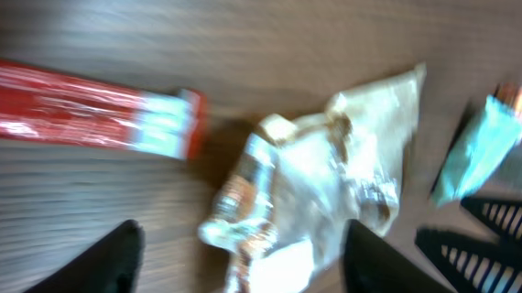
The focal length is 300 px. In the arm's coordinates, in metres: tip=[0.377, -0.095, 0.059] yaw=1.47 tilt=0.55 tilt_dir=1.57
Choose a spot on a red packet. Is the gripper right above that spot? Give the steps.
Red packet: pixel (11, 101)
Spot straight below the gripper: (168, 155)
Gap right in the image ~ -0.054 m
Gap up in the image ~ 0.037 m
Image right, in the arm's axes = (cos(yaw), sin(yaw)) = (cos(1.47), sin(1.47)) = (0.101, 0.995)
Image up, in the arm's axes = (-sin(yaw), cos(yaw)) = (-0.995, 0.101)
Move = gap right * image right + gap up * image up = -0.054 * (0.101, 0.995) + 0.037 * (-0.995, 0.101) = (-0.042, -0.050) m
Goal = tip + move = (0.377, -0.095) + (-0.042, -0.050) = (0.335, -0.145) m
Length of the move = sqrt((-0.042)**2 + (-0.050)**2) = 0.065 m
Lined up (within 0.02 m)? 0.065 >= 0.02, so no
